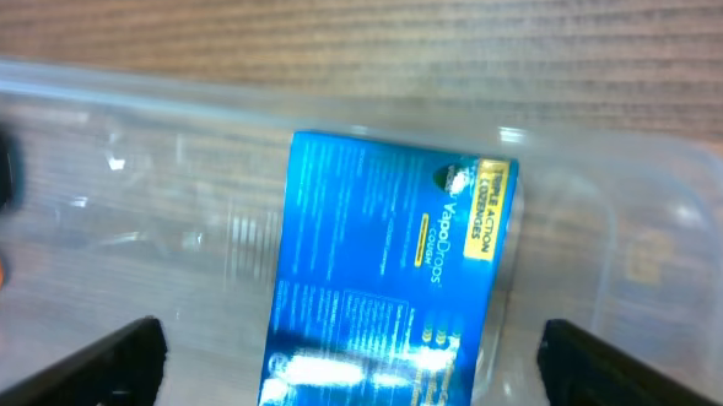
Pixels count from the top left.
<question>Using depth, how far is the point at (713,330) from the point at (61,128), in cm?</question>
<answer>30.9 cm</answer>
<question>I'd like the distance from the camera to the point at (107,180). Report lengths in cm.</question>
<answer>19.3 cm</answer>
<question>Find the depth of the point at (562,55). Report lengths in cm.</question>
<answer>16.0 cm</answer>
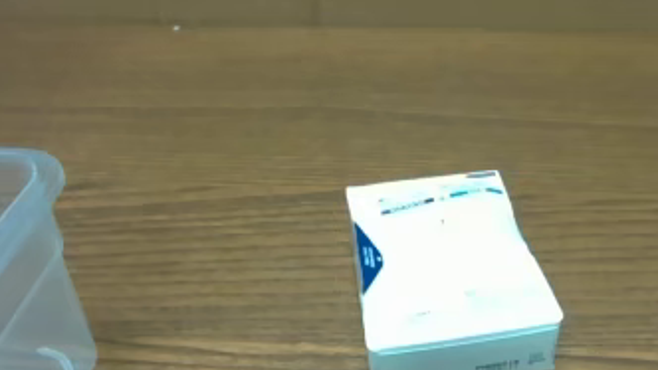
<question>Using depth, how far is the point at (314,151) from the point at (159,86), in cm?</question>
<answer>15.6 cm</answer>
<question>I'd like the distance from the camera to the point at (175,62). Report lengths in cm.</question>
<answer>55.2 cm</answer>
<question>Find the depth of the point at (526,115). Report lengths in cm.</question>
<answer>45.0 cm</answer>
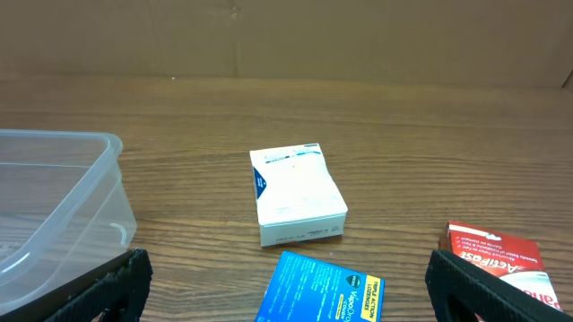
<question>Using depth, how far is the point at (192,117) from the point at (86,84), in cm?</question>
<answer>25.9 cm</answer>
<question>I'd like the distance from the camera to the point at (21,155). Report lengths in cm.</question>
<answer>24.8 cm</answer>
<question>Find the depth of the point at (399,103). Report lengths in cm.</question>
<answer>51.3 cm</answer>
